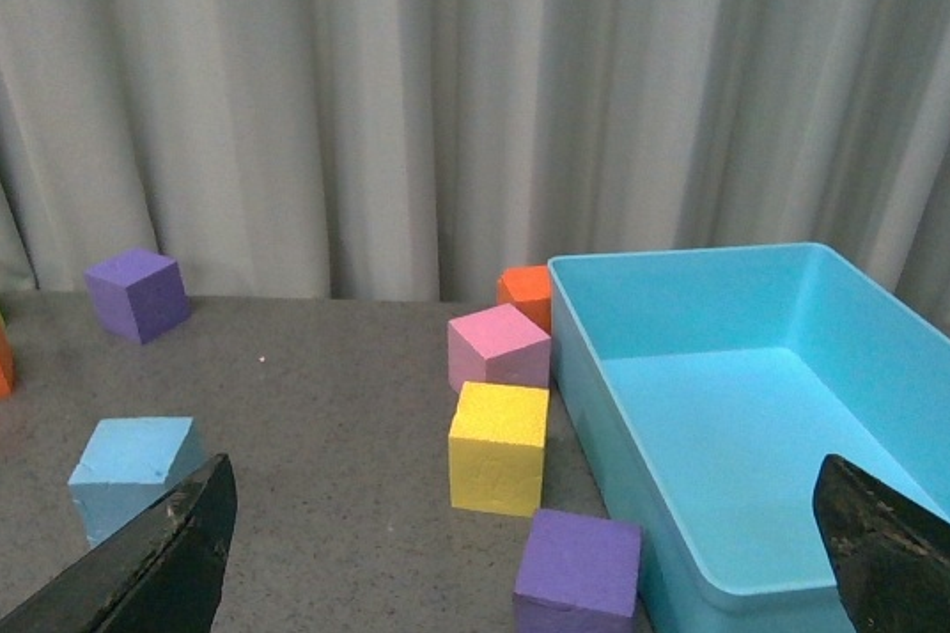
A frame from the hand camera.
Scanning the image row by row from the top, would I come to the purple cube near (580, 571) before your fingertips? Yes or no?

No

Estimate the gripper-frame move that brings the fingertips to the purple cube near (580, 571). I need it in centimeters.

Right: 5.5cm; down: 21.8cm; forward: 16.6cm

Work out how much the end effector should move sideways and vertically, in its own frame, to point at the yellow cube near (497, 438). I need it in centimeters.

Right: 1.8cm; down: 21.4cm

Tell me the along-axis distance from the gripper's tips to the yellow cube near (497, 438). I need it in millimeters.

263mm

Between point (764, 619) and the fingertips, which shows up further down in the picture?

Point (764, 619)

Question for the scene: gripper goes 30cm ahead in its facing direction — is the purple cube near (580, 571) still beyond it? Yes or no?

No

